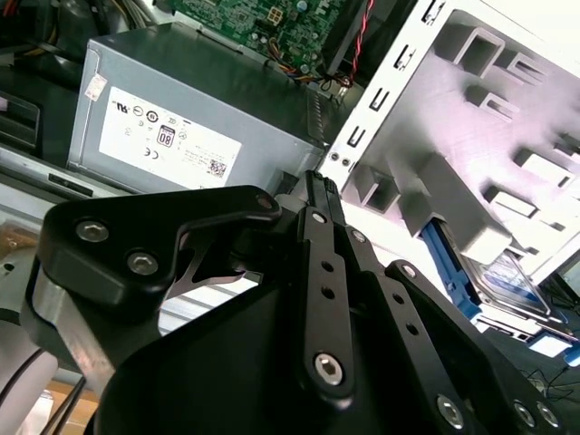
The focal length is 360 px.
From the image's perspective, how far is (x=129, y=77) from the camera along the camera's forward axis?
19.2 cm

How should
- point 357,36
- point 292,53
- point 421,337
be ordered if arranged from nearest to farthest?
point 421,337, point 357,36, point 292,53

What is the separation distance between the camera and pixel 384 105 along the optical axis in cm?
18.1

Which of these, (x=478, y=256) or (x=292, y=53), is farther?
(x=292, y=53)

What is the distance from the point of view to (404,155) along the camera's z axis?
37.2cm

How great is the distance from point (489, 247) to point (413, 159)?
0.14 m

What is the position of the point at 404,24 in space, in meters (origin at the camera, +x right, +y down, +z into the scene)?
(0.052, -0.087, 0.161)

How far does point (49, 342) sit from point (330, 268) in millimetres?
69

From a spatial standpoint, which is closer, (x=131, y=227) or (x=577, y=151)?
(x=131, y=227)

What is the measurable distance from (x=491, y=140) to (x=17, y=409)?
575mm

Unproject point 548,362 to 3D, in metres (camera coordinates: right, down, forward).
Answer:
(1.282, 0.729, 1.752)

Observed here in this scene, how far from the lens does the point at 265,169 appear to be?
21.8cm

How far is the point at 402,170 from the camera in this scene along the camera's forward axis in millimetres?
381

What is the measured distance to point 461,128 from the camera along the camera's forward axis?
0.35 metres

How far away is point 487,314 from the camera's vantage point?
0.28m

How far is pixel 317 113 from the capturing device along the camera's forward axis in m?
0.27

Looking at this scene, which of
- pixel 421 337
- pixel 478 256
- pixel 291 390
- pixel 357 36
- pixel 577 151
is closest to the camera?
pixel 291 390

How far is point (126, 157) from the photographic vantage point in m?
0.22

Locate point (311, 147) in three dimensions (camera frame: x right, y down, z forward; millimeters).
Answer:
(13, -40, 209)

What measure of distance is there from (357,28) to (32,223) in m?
0.45

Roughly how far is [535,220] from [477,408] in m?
0.40

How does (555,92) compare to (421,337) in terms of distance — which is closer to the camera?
(421,337)

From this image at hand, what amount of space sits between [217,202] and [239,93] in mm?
141
